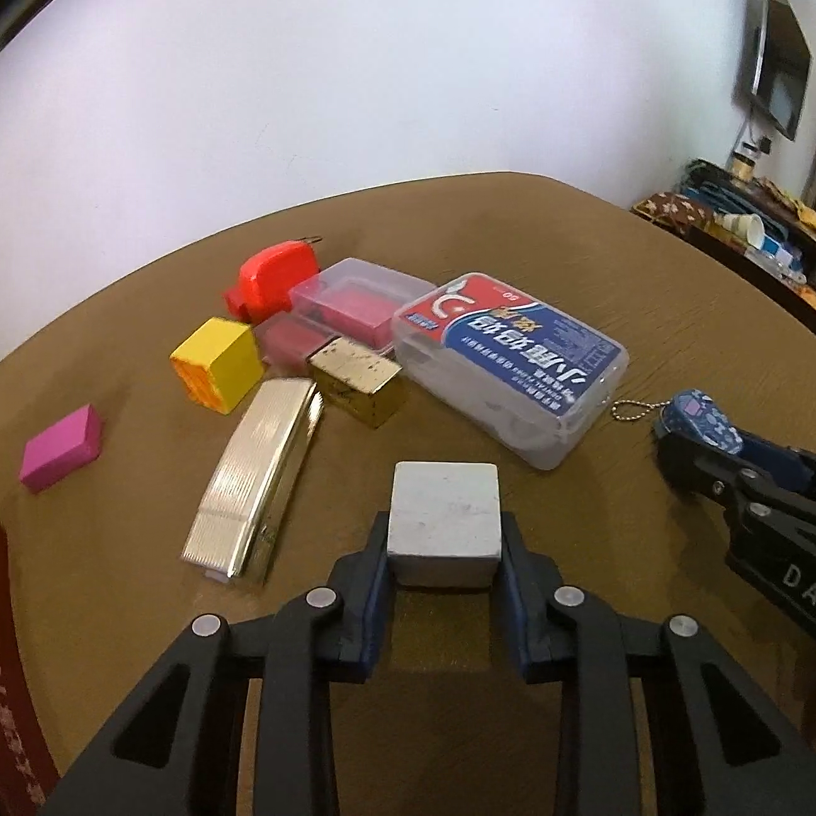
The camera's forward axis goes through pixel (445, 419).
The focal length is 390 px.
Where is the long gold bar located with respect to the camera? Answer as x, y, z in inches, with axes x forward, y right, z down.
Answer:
(4.5, -2.4, 0.7)
